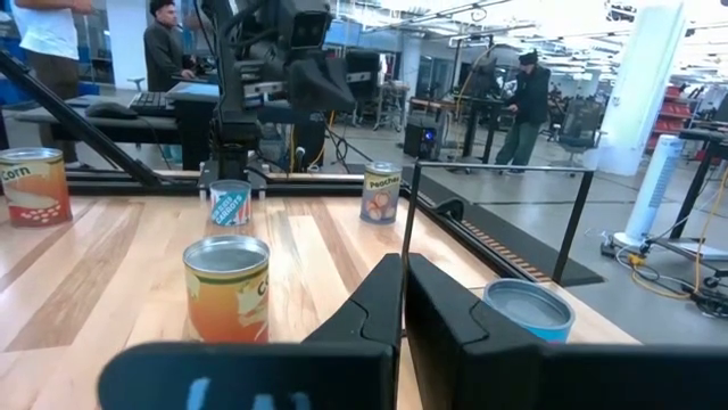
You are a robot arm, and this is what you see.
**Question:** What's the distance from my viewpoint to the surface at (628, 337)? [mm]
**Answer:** Estimated at 399 mm.

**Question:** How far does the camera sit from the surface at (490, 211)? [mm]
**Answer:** The surface at (490, 211) sits about 3263 mm away.

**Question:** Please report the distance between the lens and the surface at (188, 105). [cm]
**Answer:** Maybe 109.6 cm.

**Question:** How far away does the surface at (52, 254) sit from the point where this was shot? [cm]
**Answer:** Depth: 46.3 cm.

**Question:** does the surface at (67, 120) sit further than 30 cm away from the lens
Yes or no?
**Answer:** yes

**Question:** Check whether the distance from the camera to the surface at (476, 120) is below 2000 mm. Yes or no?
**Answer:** no

